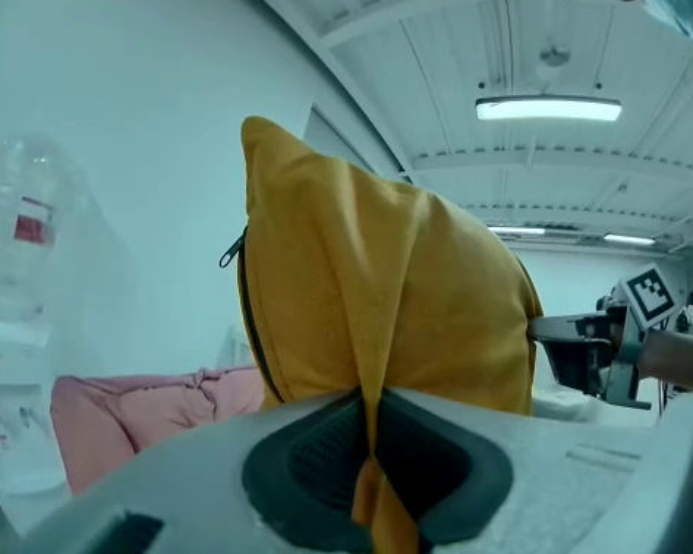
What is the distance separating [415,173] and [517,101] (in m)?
1.745

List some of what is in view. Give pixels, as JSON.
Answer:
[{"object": "orange fabric", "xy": [372, 351]}]

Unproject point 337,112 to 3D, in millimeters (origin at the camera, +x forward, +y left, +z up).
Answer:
(1717, 106, 1471)

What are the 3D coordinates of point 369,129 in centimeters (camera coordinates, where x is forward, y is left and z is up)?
(213.8, -22.6, 160.4)

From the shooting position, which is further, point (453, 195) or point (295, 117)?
point (453, 195)

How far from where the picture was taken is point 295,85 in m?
1.254

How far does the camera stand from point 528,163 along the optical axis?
1843 mm

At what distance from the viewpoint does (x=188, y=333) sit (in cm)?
92.3

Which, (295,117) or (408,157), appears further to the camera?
(408,157)

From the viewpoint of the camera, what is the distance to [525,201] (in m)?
3.042

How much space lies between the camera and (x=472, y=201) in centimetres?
356.7

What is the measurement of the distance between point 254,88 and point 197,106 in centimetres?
39.4

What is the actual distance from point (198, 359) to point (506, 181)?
398.7cm

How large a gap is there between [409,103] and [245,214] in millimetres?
1910

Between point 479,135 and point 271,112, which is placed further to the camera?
point 479,135

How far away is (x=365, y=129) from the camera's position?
2.075 metres

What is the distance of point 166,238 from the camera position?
0.822 metres

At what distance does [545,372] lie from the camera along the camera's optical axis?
2.860m
